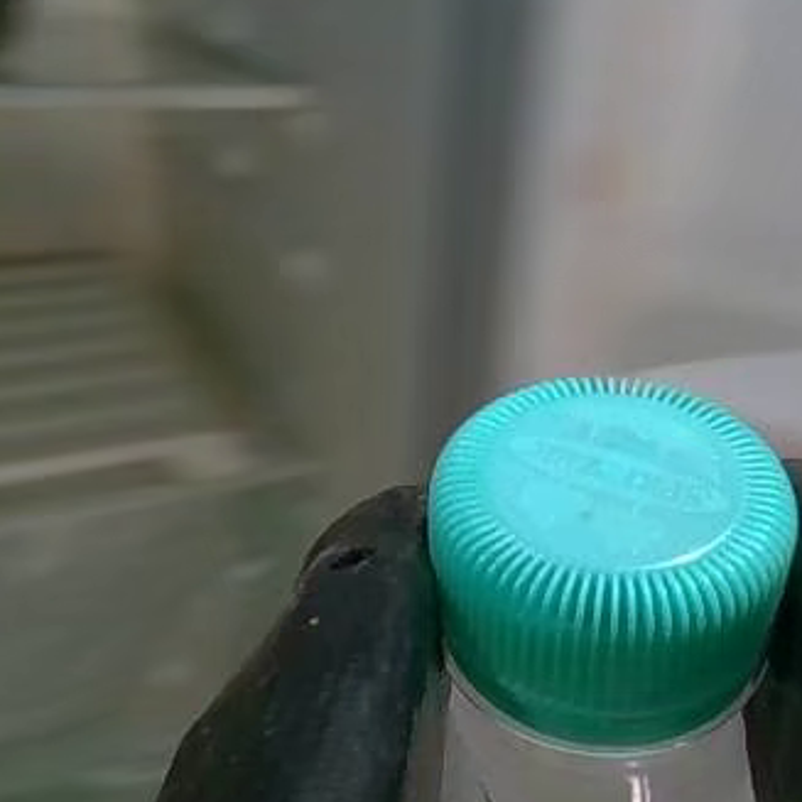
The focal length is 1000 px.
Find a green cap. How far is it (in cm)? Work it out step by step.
Pixel: (609, 518)
Opposite edges: (435, 562), (788, 562)
Size in the image = 788 - 435 = 353 px
Real size ≈ 2.8 cm
Depth = focal length · real size / size in the image = 1000 · 2.8 / 353 = 7.9 cm
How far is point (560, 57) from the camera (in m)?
0.267
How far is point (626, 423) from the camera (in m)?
0.092
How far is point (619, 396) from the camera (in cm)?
9.7
